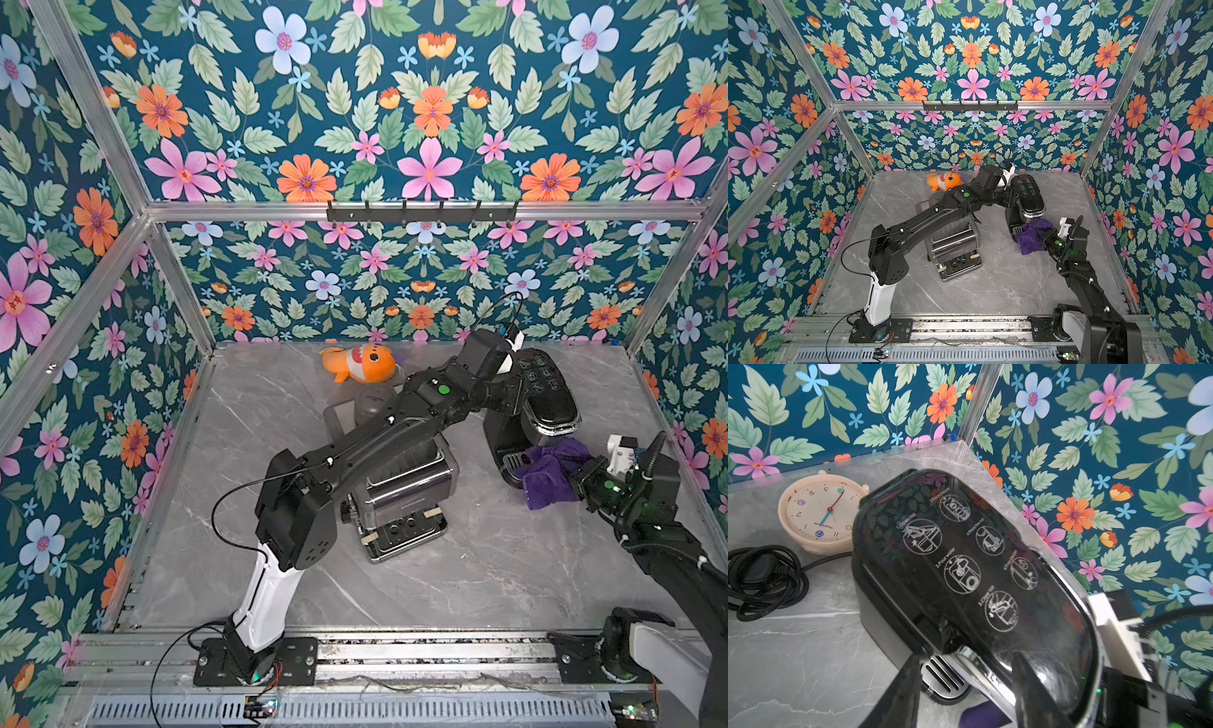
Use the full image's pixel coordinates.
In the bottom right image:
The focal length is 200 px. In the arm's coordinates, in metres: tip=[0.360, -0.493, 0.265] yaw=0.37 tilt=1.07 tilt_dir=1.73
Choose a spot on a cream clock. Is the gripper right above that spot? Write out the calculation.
Cream clock: at (821, 513)
Going straight down, the gripper lands at: (961, 664)
Gap right in the image: about -0.166 m
Gap up in the image: about 0.199 m
Image right, in the arm's axes = (cos(yaw), sin(yaw)) = (cos(0.37), sin(0.37)) = (0.932, 0.362)
Image up, in the arm's axes = (-sin(yaw), cos(yaw)) = (-0.362, 0.932)
Move = gap right * image right + gap up * image up = -0.166 * (0.932, 0.362) + 0.199 * (-0.362, 0.932) = (-0.227, 0.125) m
Goal = tip + move = (0.360, -0.493) + (-0.227, 0.125) = (0.133, -0.368) m
Length of the move = sqrt((-0.227)^2 + 0.125^2) = 0.259 m
Lined up (within 0.02 m)? 0.259 >= 0.02, so no
